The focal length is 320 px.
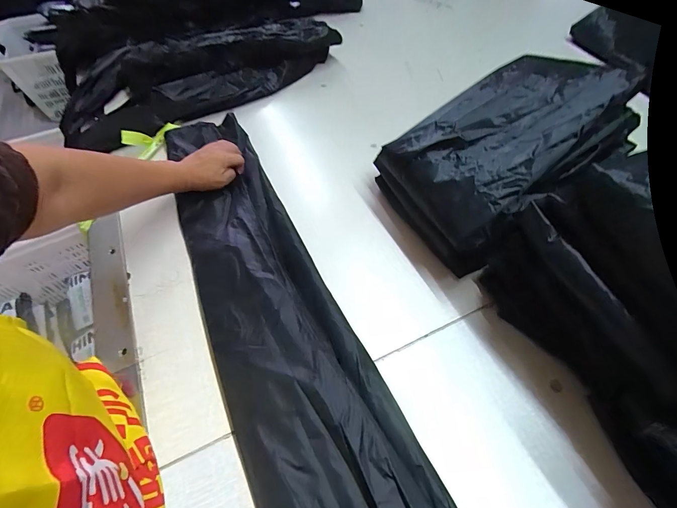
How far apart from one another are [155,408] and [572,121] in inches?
23.81

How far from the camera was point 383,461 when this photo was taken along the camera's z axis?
0.988 ft

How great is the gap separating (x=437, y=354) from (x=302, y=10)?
1.04 meters

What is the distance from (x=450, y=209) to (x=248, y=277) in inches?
11.25

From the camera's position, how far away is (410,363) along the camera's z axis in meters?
0.41

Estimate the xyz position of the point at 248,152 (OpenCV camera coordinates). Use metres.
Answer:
(-0.169, -0.190, 0.602)

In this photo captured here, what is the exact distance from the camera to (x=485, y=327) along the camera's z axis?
43.0cm

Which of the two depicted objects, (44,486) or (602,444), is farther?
(602,444)

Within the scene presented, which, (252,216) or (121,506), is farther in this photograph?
(252,216)

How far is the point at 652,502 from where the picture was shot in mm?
340

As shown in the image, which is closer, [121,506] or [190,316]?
[121,506]

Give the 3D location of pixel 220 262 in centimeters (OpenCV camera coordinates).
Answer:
(-16.7, 1.2, 45.5)

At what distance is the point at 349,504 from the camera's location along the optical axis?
30.0cm

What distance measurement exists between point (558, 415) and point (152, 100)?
0.89m

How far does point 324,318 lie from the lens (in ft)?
1.32

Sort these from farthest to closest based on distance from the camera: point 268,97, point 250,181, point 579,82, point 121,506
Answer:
1. point 268,97
2. point 250,181
3. point 579,82
4. point 121,506

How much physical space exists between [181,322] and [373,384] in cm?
26.7

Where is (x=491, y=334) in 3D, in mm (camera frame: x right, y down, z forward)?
(202, 106, 424)

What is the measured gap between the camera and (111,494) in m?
0.20

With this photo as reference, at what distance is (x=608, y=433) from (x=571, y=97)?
1.341 ft

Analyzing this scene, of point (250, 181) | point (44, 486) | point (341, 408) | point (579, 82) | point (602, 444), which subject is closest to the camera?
point (44, 486)

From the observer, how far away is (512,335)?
1.390 ft

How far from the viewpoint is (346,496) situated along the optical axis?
0.994 ft
